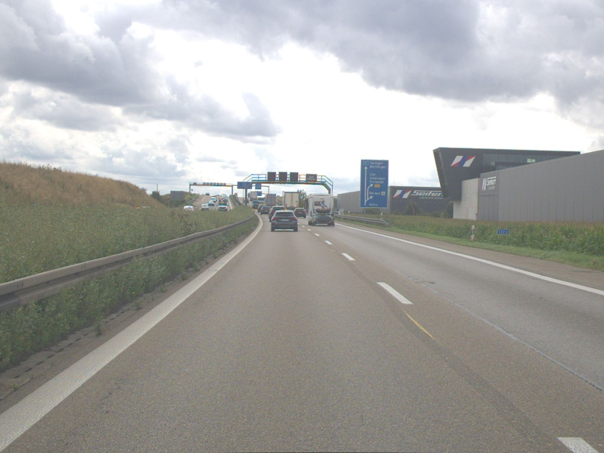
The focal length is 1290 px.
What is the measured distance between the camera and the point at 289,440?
861 cm

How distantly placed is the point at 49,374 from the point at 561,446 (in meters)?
5.40

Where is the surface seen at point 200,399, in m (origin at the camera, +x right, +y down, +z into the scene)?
(-0.80, 1.36, 10.30)

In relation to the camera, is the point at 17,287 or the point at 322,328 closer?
the point at 17,287

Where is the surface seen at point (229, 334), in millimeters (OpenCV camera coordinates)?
(-868, 1282, 15512)

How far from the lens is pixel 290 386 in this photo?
36.3ft

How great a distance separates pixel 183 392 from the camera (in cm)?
1077

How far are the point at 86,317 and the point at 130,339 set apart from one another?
1.24m

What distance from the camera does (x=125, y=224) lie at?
69.7 feet

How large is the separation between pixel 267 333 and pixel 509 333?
3016 millimetres

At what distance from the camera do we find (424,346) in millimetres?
14373

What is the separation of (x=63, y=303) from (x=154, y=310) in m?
4.85

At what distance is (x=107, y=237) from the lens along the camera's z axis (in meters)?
18.9

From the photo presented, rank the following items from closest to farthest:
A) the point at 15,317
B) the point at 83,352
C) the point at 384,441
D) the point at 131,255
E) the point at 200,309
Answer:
the point at 384,441, the point at 15,317, the point at 83,352, the point at 200,309, the point at 131,255

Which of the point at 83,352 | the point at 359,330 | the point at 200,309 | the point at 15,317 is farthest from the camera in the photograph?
the point at 200,309

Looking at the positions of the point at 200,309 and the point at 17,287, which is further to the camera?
the point at 200,309

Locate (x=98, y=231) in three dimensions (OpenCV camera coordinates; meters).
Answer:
(-2.86, 0.08, 18.16)

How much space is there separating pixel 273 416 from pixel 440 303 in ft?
38.1

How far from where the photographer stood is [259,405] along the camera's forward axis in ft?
32.7

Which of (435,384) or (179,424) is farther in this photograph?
(435,384)

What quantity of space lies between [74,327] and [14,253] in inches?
61.2

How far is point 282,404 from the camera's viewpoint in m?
10.0

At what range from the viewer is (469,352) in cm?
1377
